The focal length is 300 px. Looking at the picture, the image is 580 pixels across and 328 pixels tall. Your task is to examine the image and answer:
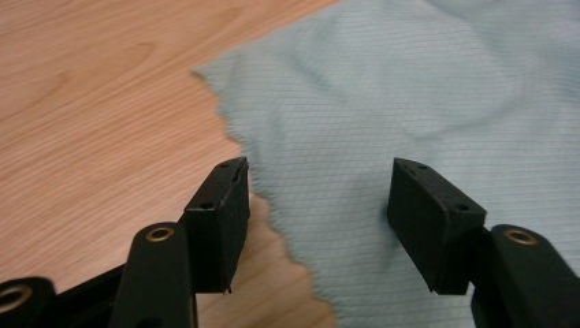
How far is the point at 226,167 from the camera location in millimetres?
89

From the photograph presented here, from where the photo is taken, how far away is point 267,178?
0.115 m

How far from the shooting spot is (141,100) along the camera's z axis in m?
0.133

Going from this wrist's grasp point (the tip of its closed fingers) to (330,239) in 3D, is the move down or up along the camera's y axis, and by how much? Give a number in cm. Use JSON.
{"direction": "down", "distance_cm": 2.0}

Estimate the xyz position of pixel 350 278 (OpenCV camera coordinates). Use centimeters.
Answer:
(2.1, 3.8, 9.9)

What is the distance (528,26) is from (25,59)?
25.5cm

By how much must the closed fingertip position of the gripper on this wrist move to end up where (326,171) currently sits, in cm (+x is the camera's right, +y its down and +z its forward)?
(0.4, -0.4, 0.4)

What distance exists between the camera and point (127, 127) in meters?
0.127

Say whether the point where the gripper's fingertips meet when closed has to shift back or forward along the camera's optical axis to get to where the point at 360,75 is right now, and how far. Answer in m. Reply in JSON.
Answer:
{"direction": "forward", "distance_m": 0.026}

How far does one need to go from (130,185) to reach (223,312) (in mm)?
60

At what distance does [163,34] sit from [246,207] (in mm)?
107

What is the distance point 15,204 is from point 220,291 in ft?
0.318

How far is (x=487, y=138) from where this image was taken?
12.2cm

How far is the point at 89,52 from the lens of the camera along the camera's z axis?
147mm

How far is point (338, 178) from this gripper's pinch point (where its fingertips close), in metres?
0.009

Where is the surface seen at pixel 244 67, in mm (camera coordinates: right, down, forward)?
(-21, -46, 141)

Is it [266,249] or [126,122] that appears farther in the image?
[126,122]

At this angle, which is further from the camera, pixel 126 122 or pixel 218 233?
pixel 126 122

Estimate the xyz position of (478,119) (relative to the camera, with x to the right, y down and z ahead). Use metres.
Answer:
(0.082, -0.019, 0.127)

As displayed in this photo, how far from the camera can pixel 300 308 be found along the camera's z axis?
0.095 meters

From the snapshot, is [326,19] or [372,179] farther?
[326,19]

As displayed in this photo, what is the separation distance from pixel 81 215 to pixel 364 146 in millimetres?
112

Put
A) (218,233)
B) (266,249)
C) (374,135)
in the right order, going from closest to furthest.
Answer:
1. (218,233)
2. (266,249)
3. (374,135)

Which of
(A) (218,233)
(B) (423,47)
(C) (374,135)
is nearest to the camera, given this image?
(A) (218,233)

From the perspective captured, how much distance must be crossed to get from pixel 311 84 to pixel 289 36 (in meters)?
0.033

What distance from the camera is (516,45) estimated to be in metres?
0.146

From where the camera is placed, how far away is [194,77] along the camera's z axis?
0.139m
